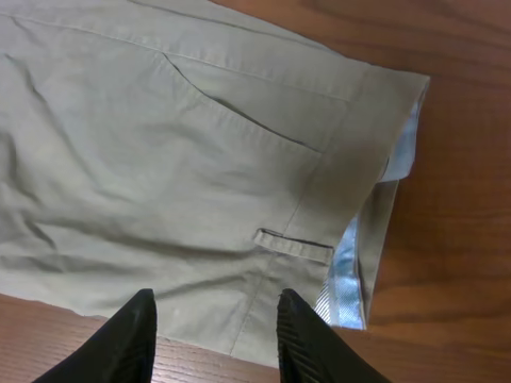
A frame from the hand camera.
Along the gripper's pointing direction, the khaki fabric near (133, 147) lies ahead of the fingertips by 195 mm.
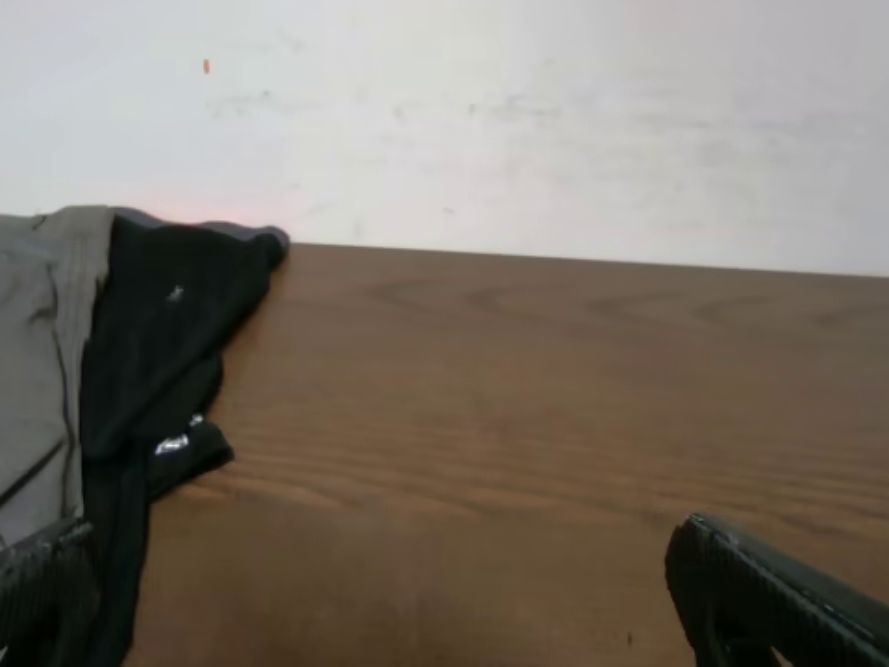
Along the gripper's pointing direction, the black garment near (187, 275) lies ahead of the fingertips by 392 mm.
